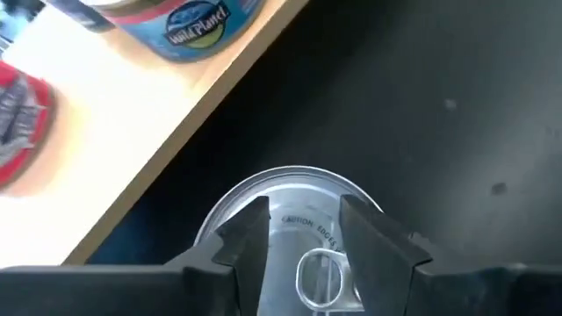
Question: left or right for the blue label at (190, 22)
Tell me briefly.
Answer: Easy: left.

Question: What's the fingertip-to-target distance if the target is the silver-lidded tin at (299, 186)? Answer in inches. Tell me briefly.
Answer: 1.0 in in a straight line.

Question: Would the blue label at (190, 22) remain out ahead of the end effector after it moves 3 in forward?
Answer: nope

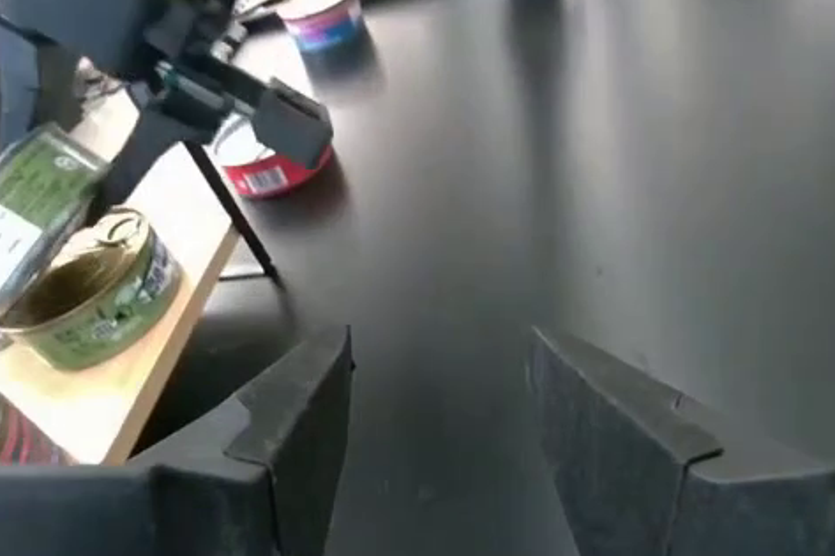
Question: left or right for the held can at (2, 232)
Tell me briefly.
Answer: Easy: left.

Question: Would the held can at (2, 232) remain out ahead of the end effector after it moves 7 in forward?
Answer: nope

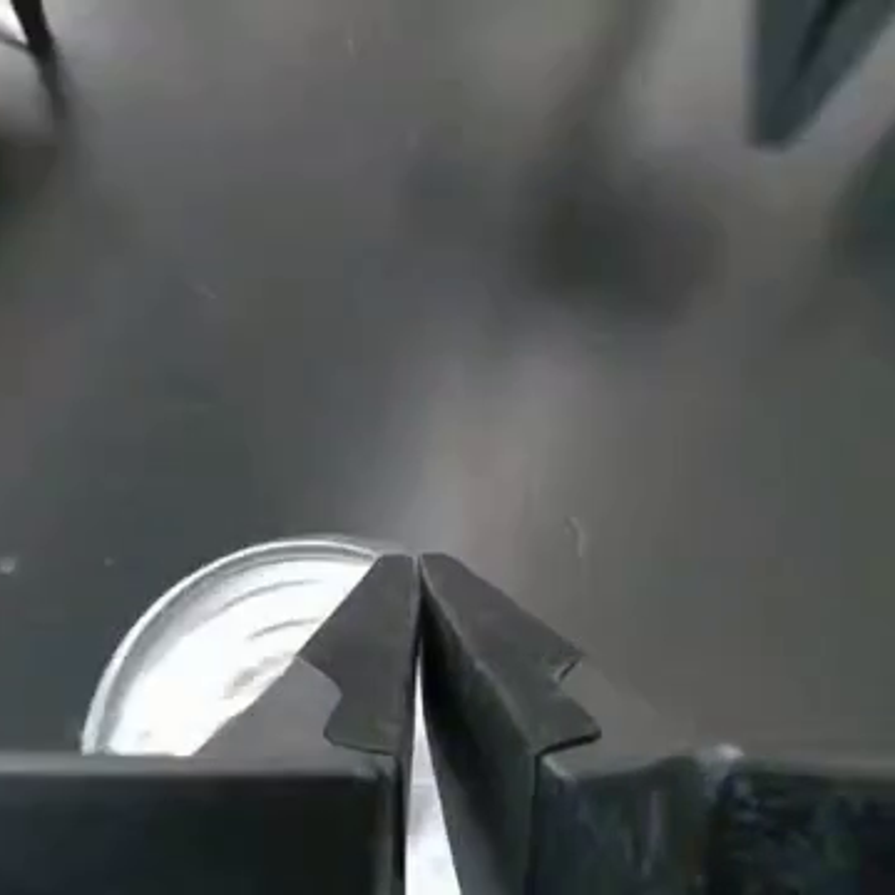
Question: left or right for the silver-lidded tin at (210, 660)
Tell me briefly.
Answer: Easy: left.

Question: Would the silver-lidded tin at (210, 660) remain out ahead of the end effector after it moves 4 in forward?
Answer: nope

